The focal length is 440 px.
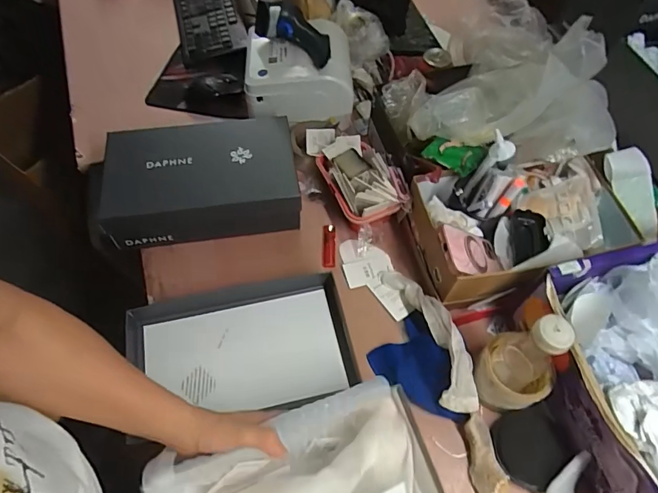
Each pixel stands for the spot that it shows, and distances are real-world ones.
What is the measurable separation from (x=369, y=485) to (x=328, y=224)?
16.28 inches

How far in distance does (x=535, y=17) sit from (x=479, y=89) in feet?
0.790

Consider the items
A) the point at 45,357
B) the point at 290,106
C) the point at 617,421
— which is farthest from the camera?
the point at 290,106

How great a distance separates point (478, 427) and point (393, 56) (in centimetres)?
72.9

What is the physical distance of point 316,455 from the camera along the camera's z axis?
537 millimetres

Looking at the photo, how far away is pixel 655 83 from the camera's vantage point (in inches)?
26.24

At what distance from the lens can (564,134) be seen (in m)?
0.603

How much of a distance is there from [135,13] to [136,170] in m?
0.664

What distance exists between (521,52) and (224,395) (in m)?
0.700

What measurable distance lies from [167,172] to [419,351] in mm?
466

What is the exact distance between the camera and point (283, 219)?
2.383 ft

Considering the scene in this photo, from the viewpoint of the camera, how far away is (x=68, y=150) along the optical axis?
117.7 cm

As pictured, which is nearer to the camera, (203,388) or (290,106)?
(203,388)

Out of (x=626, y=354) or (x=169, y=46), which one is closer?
(x=626, y=354)

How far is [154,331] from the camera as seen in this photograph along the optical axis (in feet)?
2.111

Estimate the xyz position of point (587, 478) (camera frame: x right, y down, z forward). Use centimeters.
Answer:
(31.3, 28.1, 53.9)

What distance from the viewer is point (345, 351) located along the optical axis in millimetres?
645

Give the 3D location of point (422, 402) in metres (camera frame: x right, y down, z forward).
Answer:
(0.127, 0.210, 0.601)

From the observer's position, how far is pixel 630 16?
0.765 meters

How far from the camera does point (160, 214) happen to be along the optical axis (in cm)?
65.1

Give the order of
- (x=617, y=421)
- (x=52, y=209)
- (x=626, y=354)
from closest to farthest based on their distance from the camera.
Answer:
1. (x=617, y=421)
2. (x=626, y=354)
3. (x=52, y=209)

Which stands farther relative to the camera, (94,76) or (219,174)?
(94,76)

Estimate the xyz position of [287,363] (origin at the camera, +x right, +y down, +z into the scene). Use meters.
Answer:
(-0.060, 0.168, 0.638)
